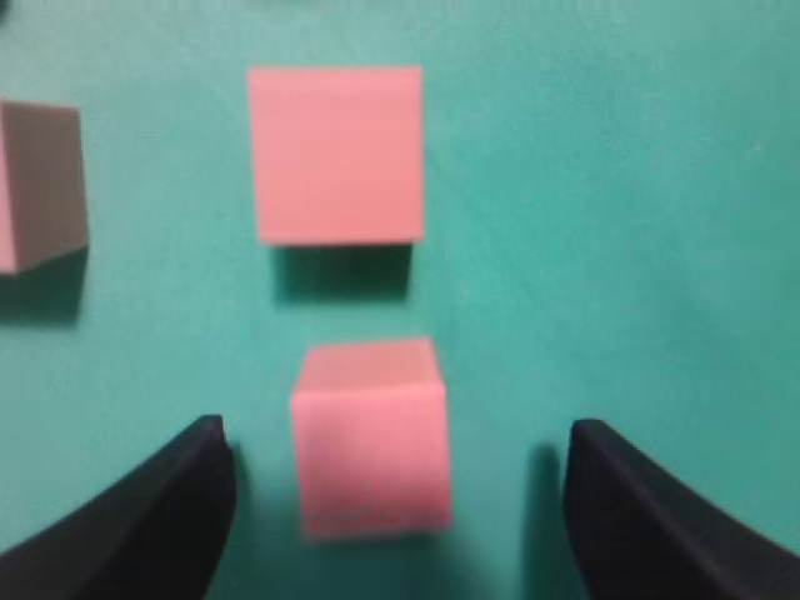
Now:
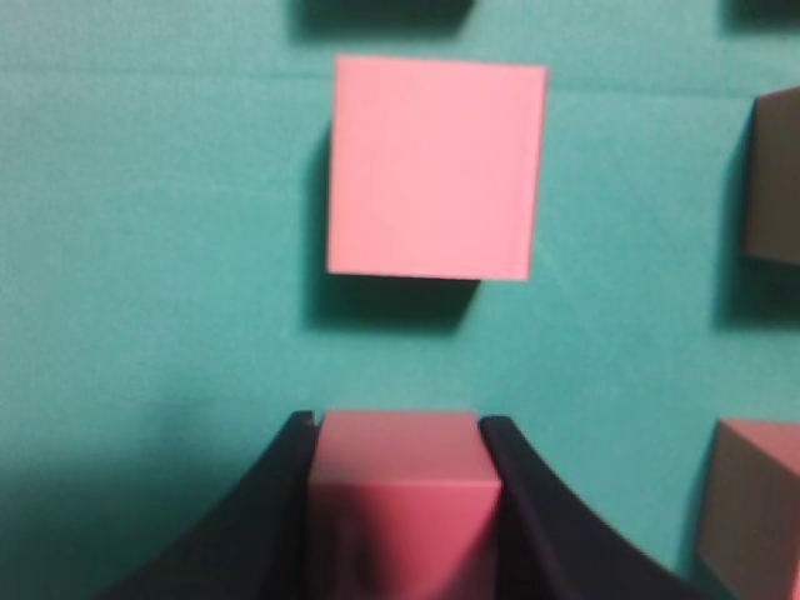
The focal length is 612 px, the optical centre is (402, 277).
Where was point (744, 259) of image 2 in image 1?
out of view
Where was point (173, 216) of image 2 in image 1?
out of view
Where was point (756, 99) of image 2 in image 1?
out of view
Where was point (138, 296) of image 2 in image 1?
out of view
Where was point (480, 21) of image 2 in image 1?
out of view
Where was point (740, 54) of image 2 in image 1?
out of view
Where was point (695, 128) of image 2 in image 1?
out of view
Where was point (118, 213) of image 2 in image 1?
out of view
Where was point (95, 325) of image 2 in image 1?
out of view
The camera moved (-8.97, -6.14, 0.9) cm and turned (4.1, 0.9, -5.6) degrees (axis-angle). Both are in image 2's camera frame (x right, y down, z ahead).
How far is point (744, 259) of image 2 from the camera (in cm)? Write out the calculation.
Same point in image 1: out of view, so can't triangulate
Depth by eye ≈ 12.0 cm
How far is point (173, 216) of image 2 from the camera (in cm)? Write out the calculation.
Same point in image 1: out of view, so can't triangulate
Depth by eye ≈ 11.7 cm
